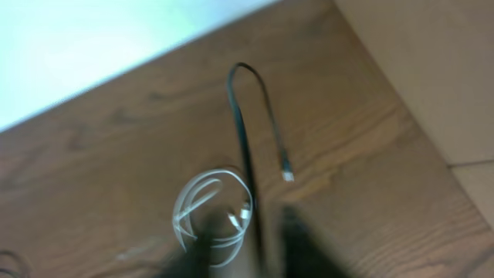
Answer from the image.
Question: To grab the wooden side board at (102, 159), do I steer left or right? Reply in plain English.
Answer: The side of the gripper that the wooden side board at (102, 159) is on is the left.

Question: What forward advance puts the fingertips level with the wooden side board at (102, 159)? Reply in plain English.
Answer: Along the tool axis, the wooden side board at (102, 159) sits beyond the tool tip by 0.315m.

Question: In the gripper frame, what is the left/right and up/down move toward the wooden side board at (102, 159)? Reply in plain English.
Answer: The alignment correction needed for the wooden side board at (102, 159) in the end effector's frame is 0.256m left and 0.148m down.

